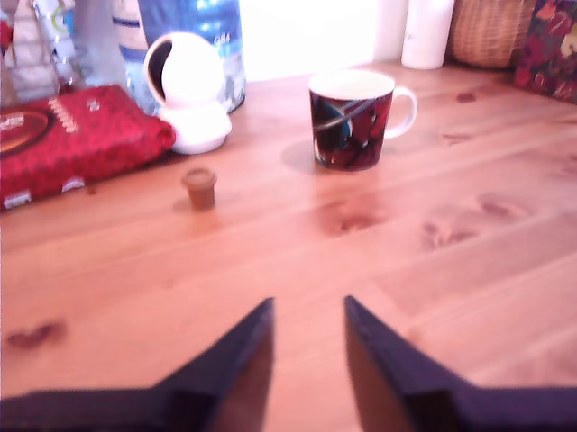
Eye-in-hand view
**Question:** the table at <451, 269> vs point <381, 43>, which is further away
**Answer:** Point <381, 43>

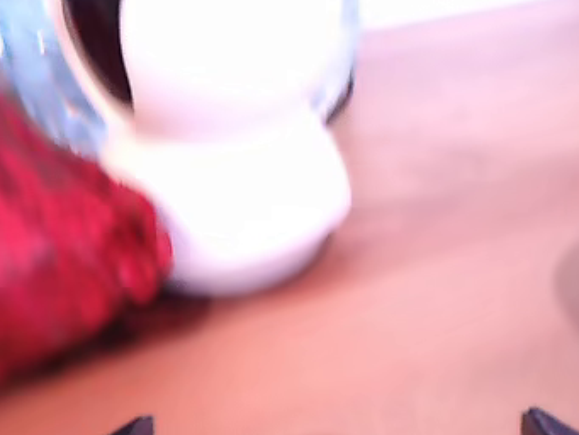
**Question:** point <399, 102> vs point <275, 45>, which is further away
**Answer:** Point <399, 102>

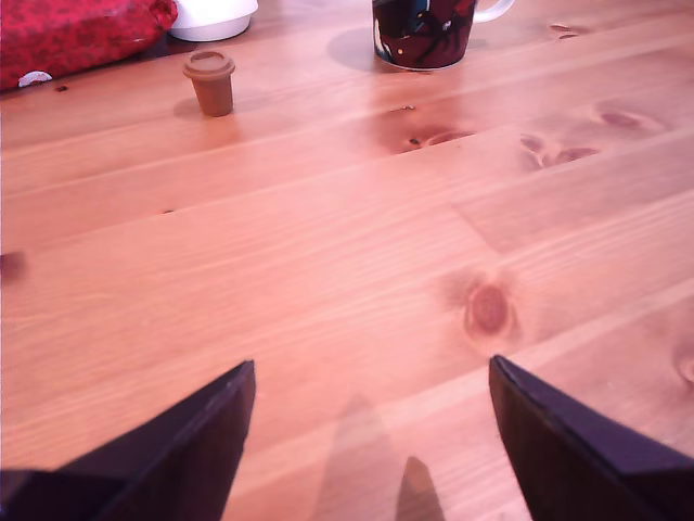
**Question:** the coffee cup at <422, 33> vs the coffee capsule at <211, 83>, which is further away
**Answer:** The coffee cup

